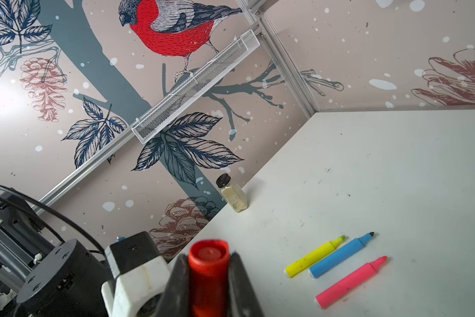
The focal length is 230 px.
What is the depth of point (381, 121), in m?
0.569
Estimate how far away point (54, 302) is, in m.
0.188
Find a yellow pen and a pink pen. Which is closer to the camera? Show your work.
Yellow pen: at (328, 248), depth ≈ 39.9 cm
Pink pen: at (369, 269), depth ≈ 33.5 cm
Compare the depths: 33.5 < 39.9
Closer to the camera: pink pen
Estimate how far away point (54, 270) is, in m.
0.196
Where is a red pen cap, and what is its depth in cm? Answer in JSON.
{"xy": [210, 252], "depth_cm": 8.5}
